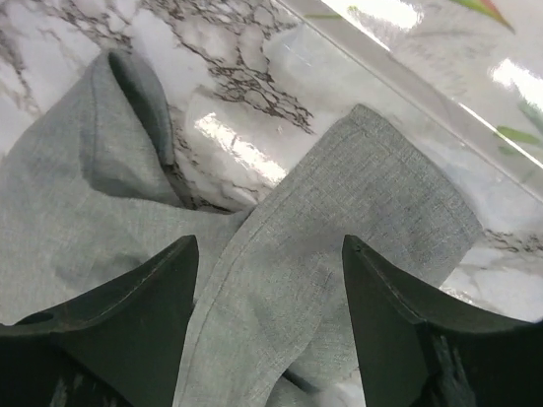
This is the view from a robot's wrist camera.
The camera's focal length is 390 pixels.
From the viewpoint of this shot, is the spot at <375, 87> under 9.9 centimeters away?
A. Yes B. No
B. No

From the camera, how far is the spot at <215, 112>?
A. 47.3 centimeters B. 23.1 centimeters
B. 23.1 centimeters

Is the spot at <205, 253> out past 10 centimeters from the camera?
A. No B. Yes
B. Yes

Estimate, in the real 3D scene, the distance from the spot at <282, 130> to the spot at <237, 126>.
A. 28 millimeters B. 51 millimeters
A. 28 millimeters

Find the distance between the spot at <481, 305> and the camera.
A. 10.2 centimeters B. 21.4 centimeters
B. 21.4 centimeters

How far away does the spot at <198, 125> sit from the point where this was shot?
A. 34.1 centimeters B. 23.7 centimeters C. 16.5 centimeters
B. 23.7 centimeters

